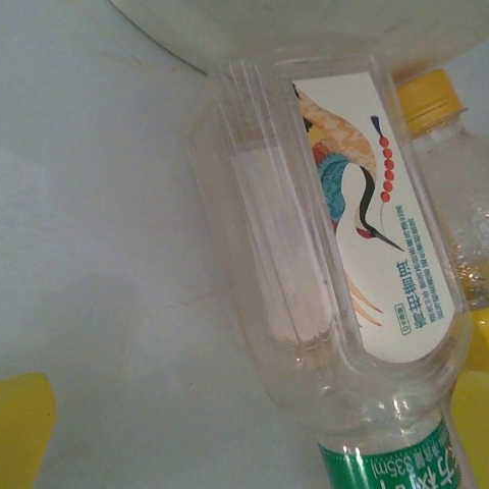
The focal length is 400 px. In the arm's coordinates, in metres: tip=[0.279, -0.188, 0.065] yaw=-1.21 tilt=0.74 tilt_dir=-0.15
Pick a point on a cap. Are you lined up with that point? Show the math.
Cap: at (430, 97)
Spot straight below the gripper: (196, 369)
Error right in the picture ~ 0.073 m
Error up in the picture ~ 0.093 m
Picture right, in the arm's axes = (cos(yaw), sin(yaw)) = (cos(-1.21), sin(-1.21)) = (0.353, -0.936)
Picture up, in the arm's axes = (-sin(yaw), cos(yaw)) = (0.936, 0.353)
Move = error right * picture right + error up * picture up = 0.073 * (0.353, -0.936) + 0.093 * (0.936, 0.353) = (0.113, -0.035) m
New position = tip + move = (0.279, -0.188) + (0.113, -0.035) = (0.392, -0.223) m
Length of the move = sqrt(0.113**2 + (-0.035)**2) = 0.118 m
Lined up (within 0.02 m)? 0.118 >= 0.02, so no
